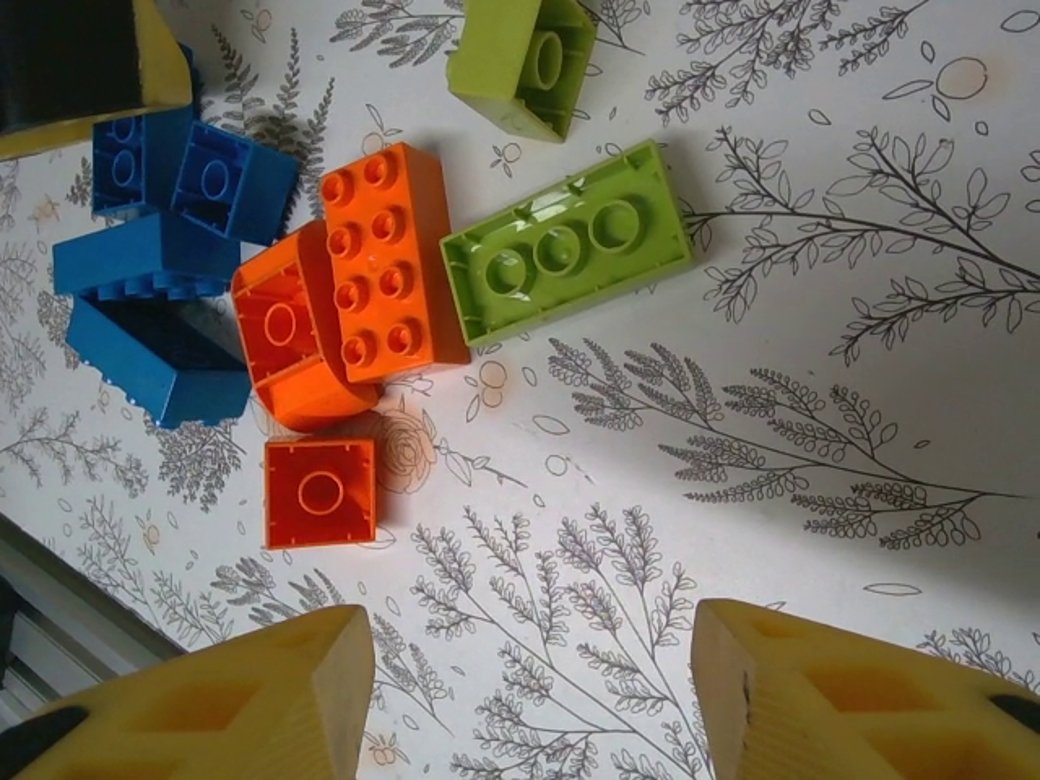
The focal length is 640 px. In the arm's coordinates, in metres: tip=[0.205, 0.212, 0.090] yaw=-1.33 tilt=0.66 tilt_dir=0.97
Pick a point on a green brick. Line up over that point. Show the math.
Green brick: at (517, 64)
Where the gripper would land: (670, 536)
Gap right in the picture ≈ -0.024 m
Gap up in the picture ≈ 0.113 m
Picture right, in the arm's axes = (cos(yaw), sin(yaw)) = (cos(-1.33), sin(-1.33)) = (0.238, -0.971)
Picture up, in the arm's axes = (-sin(yaw), cos(yaw)) = (0.971, 0.238)
Move = gap right * picture right + gap up * picture up = -0.024 * (0.238, -0.971) + 0.113 * (0.971, 0.238) = (0.104, 0.050) m
Goal = tip + move = (0.205, 0.212) + (0.104, 0.050) = (0.309, 0.262) m
Length of the move = sqrt(0.104^2 + 0.050^2) = 0.115 m
Lined up before moving (within 0.02 m)? 0.115 >= 0.02, so no
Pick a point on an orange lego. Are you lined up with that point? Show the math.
Orange lego: at (384, 202)
Where the gripper would land: (670, 536)
Gap right in the picture ≈ -0.073 m
Gap up in the picture ≈ 0.092 m
Picture right, in the arm's axes = (cos(yaw), sin(yaw)) = (cos(-1.33), sin(-1.33)) = (0.238, -0.971)
Picture up, in the arm's axes = (-sin(yaw), cos(yaw)) = (0.971, 0.238)
Move = gap right * picture right + gap up * picture up = -0.073 * (0.238, -0.971) + 0.092 * (0.971, 0.238) = (0.072, 0.093) m
Goal = tip + move = (0.205, 0.212) + (0.072, 0.093) = (0.277, 0.305) m
Length of the move = sqrt(0.072^2 + 0.093^2) = 0.118 m
Lined up (within 0.02 m)? 0.118 >= 0.02, so no
